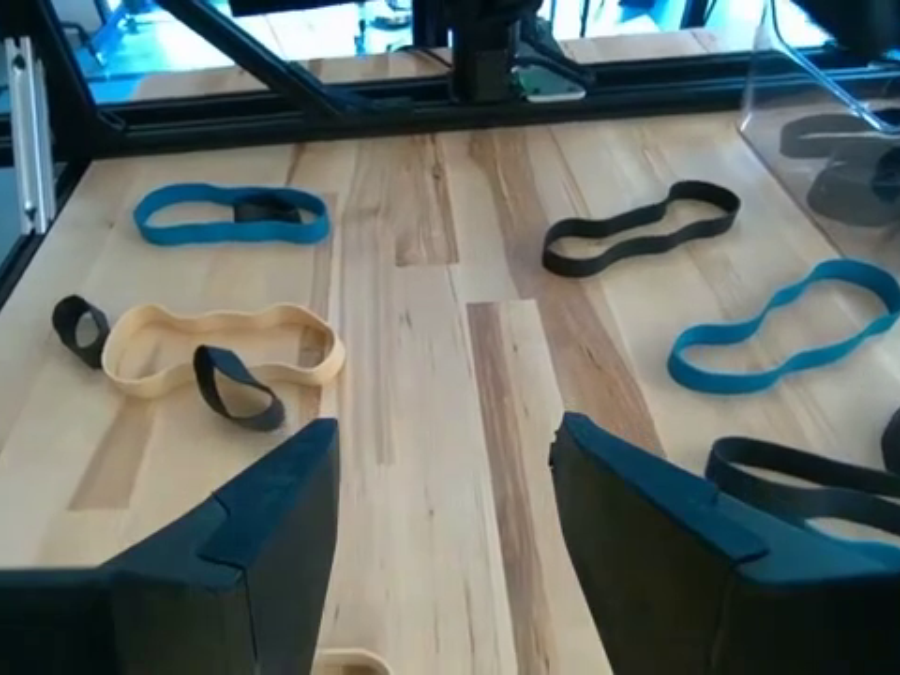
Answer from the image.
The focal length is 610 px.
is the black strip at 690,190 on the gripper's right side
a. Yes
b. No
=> a
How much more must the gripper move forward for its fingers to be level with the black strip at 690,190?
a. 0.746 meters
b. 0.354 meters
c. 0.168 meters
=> b
